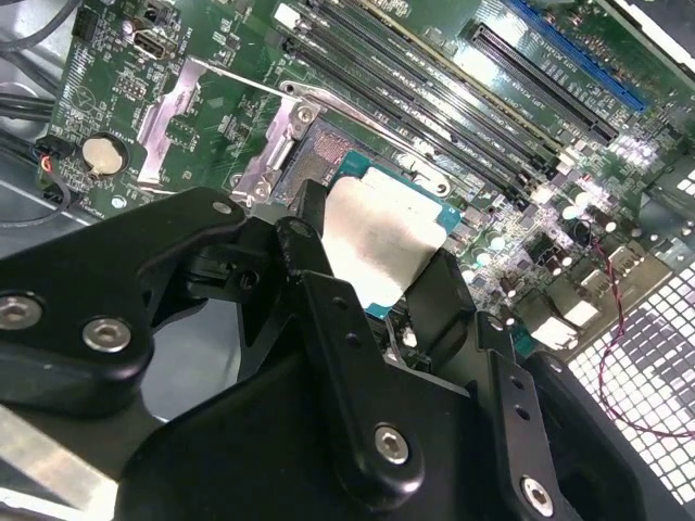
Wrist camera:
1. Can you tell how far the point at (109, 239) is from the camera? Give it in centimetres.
Around 7.7 cm.
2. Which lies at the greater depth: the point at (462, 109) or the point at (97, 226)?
The point at (462, 109) is the farther one.
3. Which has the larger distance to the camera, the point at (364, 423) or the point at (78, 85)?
The point at (78, 85) is farther.
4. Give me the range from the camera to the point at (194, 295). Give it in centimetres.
Its depth is about 10.0 cm.
